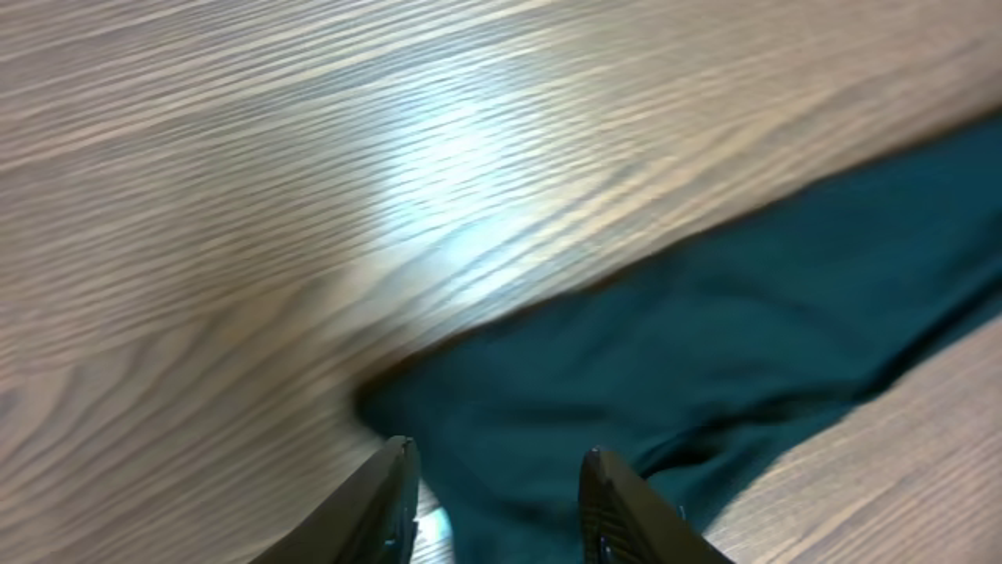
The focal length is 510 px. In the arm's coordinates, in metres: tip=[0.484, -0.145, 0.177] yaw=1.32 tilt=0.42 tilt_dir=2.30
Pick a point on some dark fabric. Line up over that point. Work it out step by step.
Dark fabric: pixel (691, 365)
Where the gripper would land: (417, 309)
Error right in the picture ≈ 0.166 m
Error up in the picture ≈ -0.040 m
Picture right, in the arm's axes = (cos(yaw), sin(yaw)) = (cos(1.32), sin(1.32)) = (0.248, 0.969)
Picture up, in the arm's axes = (-sin(yaw), cos(yaw)) = (-0.969, 0.248)
Move = error right · picture right + error up · picture up = 0.166 · (0.248, 0.969) + (-0.040) · (-0.969, 0.248) = (0.080, 0.151) m
Target = tip + move = (0.484, -0.145) + (0.080, 0.151) = (0.564, 0.006) m
Length of the move = √(0.080² + 0.151²) = 0.171 m
Lined up before moving (within 0.02 m)? 0.171 ≥ 0.02, so no
